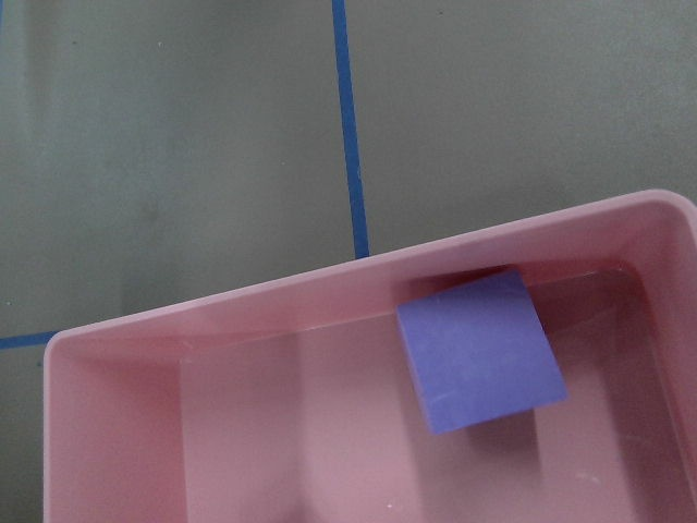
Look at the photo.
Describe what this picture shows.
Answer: A purple block is in a pink plastic bin on a grey surface marked with blue lines.
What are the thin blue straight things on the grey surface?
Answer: Lines, probably tape
Which is the closer of the two, the purple cube at pixel (479, 350) or the bin wall at pixel (217, 316)?
Answer: The purple cube.
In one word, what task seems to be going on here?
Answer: Picking
